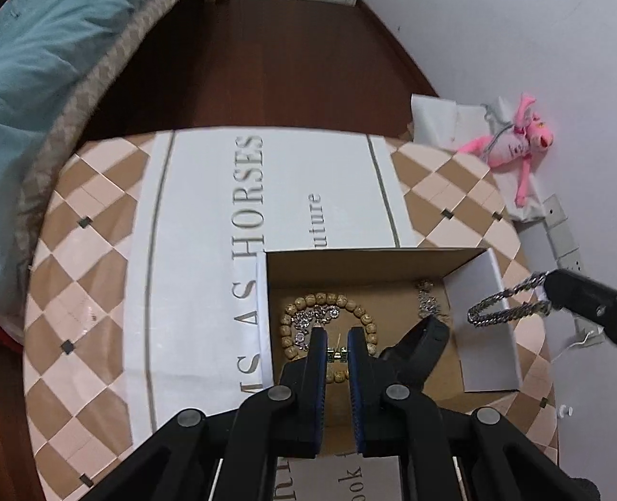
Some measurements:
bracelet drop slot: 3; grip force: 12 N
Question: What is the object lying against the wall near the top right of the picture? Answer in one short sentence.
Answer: It is a pink plush toy.

Question: If you stretched a string from the point at <93, 278> straight to the white cardboard box at <485, 356>, how long would it be in inches?
Answer: about 13.6 in

Question: Please report the distance between the lens and the point at <93, 278>. I need it in inches.
Answer: about 8.3 in

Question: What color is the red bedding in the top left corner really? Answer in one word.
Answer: Blue.

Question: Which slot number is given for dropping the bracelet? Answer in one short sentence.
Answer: The bracelet drop slot is 3.

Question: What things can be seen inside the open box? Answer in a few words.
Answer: Beaded bracelet, silver jewelry, black band.

Question: how far away is the surface at <397, 88> from the camera in this shot
I need it in inches.
Answer: about 46.6 in

